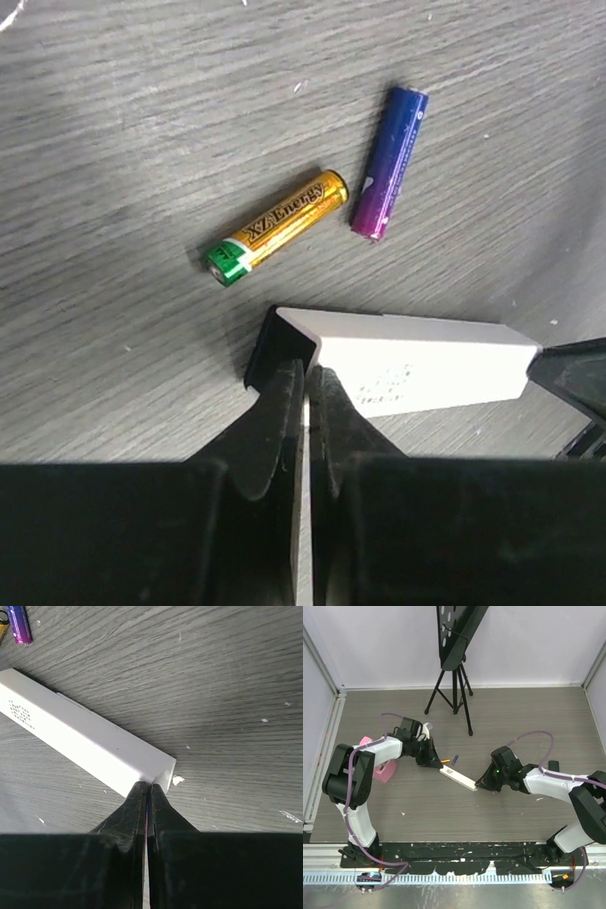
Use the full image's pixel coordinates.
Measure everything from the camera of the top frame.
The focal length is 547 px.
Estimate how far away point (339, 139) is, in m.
0.151
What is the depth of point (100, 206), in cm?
11.7
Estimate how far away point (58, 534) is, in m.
0.031
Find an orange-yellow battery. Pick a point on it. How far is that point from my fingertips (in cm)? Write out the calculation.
Where the fingertips would meet: at (301, 371), depth ≈ 14.9 cm
Orange-yellow battery: at (277, 226), depth ≈ 13.9 cm
Ahead = object depth - fingertip depth = 13.9 - 14.9 = -1.0 cm
Right of the fingertips ≈ -0.6 cm
Down from the fingertips ≈ -3.8 cm
Straight-line distance = √(ahead² + right² + down²) = √((-1.0)² + (-0.6)² + (-3.8)²) = 4.0 cm
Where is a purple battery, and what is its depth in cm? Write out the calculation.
Position in the image: (388, 161)
Opposite edges: (367, 238), (409, 90)
Apparent span = √((409 - 367)² + (238 - 90)²) = 154 px
Real span ≈ 4.3 cm
Distance from the camera = focal length × real span / apparent span = 547 × 4.3 / 154 = 15.3 cm
